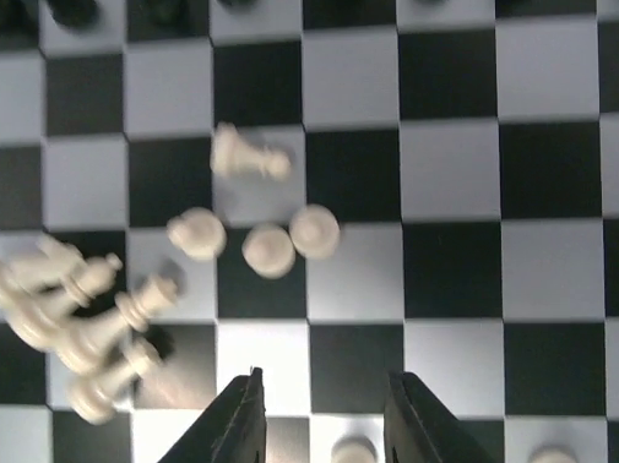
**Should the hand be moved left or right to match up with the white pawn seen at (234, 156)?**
left

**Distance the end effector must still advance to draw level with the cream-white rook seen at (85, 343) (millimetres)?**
50

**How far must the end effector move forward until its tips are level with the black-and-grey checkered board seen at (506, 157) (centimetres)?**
7.9

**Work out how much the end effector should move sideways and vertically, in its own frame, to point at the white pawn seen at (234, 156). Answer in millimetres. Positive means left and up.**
+28, +27

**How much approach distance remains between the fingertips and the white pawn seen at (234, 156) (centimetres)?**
7.4

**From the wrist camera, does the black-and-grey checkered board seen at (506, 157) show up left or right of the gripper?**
right

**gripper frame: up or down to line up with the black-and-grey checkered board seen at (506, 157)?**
up

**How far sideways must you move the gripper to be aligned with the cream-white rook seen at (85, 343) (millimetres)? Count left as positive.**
+76

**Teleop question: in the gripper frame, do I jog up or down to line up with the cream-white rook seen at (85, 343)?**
down

